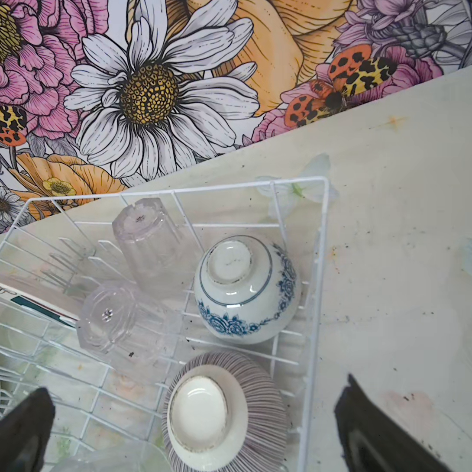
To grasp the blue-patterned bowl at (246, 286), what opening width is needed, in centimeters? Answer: 10.0 centimetres
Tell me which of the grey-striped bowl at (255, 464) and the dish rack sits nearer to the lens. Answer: the grey-striped bowl
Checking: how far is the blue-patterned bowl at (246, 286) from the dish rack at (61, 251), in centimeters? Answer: 41.5 centimetres
